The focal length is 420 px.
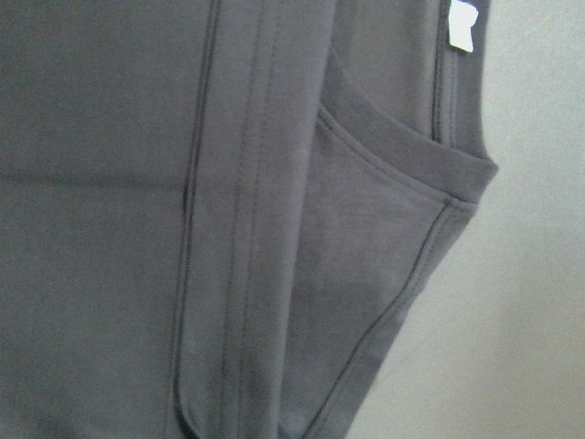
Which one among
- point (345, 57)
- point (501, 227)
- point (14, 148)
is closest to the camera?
point (14, 148)

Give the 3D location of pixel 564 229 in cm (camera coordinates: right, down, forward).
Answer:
(12.9, 0.5, 20.0)

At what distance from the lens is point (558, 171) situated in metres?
0.197

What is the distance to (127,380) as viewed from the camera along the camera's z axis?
14.1 centimetres

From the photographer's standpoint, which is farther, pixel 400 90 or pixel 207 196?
pixel 400 90

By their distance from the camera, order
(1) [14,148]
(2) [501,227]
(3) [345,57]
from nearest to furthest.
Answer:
(1) [14,148], (3) [345,57], (2) [501,227]

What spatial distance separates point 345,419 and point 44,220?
0.132m

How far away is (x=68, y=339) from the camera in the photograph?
0.135 meters

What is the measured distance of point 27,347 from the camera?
132mm

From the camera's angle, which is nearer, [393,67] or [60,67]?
[60,67]

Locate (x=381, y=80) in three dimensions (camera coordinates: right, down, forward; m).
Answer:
(0.034, -0.053, 0.163)

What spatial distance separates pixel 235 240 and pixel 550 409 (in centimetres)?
17.8

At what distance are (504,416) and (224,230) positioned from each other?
158 mm

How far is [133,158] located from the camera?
13.7cm

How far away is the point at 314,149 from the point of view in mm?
156

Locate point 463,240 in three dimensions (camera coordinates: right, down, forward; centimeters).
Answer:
(7.3, 0.9, 18.2)

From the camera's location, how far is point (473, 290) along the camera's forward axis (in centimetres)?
18.6

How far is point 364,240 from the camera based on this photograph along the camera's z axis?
16.5 cm

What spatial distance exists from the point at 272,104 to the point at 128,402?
11.3 centimetres

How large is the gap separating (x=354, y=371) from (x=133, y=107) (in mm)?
127

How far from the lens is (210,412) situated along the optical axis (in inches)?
5.90

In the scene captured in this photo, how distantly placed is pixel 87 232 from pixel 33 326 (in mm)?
33
